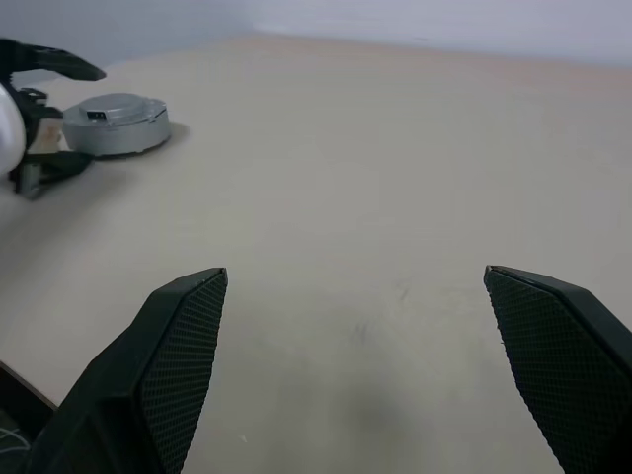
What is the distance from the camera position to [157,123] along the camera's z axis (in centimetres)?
34.6

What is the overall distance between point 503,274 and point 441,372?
0.071 meters

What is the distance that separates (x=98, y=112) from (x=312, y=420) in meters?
0.302

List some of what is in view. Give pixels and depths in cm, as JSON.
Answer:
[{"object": "lid", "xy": [117, 122], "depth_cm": 32.3}]

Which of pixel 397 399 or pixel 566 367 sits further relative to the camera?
pixel 397 399

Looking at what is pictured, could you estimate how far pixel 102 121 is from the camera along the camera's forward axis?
320 millimetres

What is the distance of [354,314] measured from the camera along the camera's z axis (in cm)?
18.1

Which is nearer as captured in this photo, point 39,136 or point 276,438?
point 276,438

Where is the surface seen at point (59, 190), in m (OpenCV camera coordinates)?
(-0.188, -0.035, 0.289)

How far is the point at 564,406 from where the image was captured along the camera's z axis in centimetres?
7.0

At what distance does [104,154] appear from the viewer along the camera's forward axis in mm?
337

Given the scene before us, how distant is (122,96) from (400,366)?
337 mm

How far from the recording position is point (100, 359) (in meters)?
0.061

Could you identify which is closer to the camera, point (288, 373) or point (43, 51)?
point (288, 373)

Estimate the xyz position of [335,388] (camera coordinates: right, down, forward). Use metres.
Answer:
(0.009, 0.058, 0.149)

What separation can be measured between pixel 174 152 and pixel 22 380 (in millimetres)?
223

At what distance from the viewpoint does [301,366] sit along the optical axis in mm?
158

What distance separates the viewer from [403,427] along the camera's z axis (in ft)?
0.432
